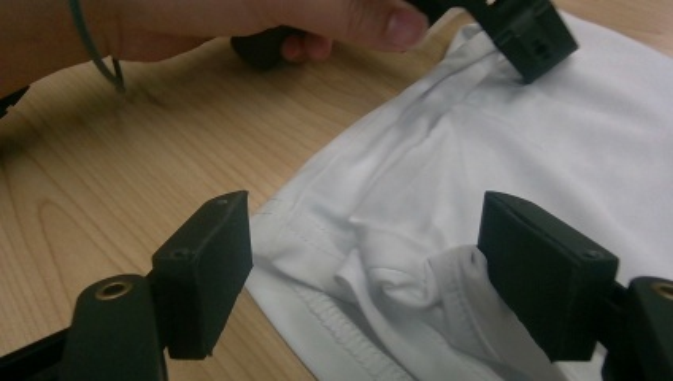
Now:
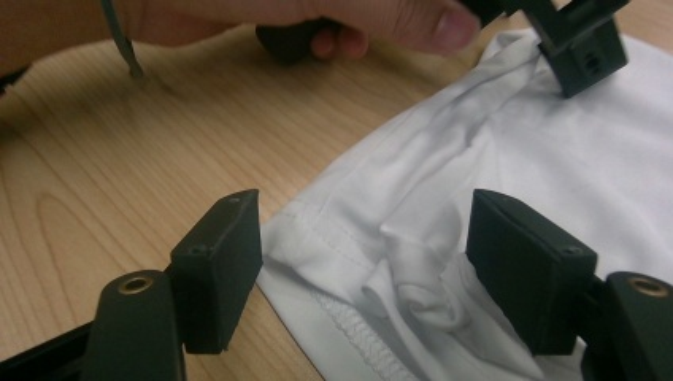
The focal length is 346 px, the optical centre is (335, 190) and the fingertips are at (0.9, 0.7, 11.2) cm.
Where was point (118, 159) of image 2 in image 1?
[109, 166]
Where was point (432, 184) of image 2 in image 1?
[394, 174]
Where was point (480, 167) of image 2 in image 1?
[440, 155]
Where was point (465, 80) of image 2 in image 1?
[432, 74]
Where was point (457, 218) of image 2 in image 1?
[420, 203]
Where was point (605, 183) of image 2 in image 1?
[559, 164]
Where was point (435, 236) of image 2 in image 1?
[401, 222]
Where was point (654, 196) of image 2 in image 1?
[606, 174]
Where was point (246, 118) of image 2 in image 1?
[224, 122]
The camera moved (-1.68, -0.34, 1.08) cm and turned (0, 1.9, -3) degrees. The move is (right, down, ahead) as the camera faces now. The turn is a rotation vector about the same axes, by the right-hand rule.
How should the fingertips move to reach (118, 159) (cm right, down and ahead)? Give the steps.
In image 1: (109, 166)
Lens distortion: small
With the camera's turn undone = (109, 166) rotated by (0, -1.9, 3) degrees = (94, 153)
Shift in x = 94 - 118 = -24 px
Pixels from centre = 94 - 335 = -241 px
Depth = (focal length * move right - pixels from centre * move ahead) / shift = (346 * (-1.68) - (-241) * 1.08) / (-24) = (-581.28 - (-260.28)) / (-24) = -321 / (-24) = 13.4 cm
Right of the camera = (x - centre x) * depth / focal length = (118 - 335) * 13.4 / 346 = -8.4 cm
Down from the camera = (y - centre y) * depth / focal length = (159 - 190) * 13.4 / 346 = -1.2 cm
From the fingertips = (right, down, depth) - fingertips = (-8.4, -1.2, 13.4) - (0.9, 0.7, 11.2) = (-9.3, -1.9, 2.2) cm
Would closing now pinch that exact spot? no
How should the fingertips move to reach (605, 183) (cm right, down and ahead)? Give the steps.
In image 1: (559, 164)
Lens distortion: small
With the camera's turn undone = (559, 164) rotated by (0, -1.9, 3) degrees = (544, 176)
Shift in x = 544 - 605 = -61 px
Pixels from centre = 544 - 335 = 209 px
Depth = (focal length * move right - pixels from centre * move ahead) / shift = (346 * (-1.68) - 209 * 1.08) / (-61) = (-581.28 - 225.72) / (-61) = -807 / (-61) = 13.2 cm
Right of the camera = (x - centre x) * depth / focal length = (605 - 335) * 13.2 / 346 = 10.3 cm
Down from the camera = (y - centre y) * depth / focal length = (183 - 190) * 13.2 / 346 = -0.3 cm
From the fingertips = (right, down, depth) - fingertips = (10.3, -0.3, 13.2) - (0.9, 0.7, 11.2) = (9.4, -1.0, 2.0) cm
Would closing now pinch that exact spot? no
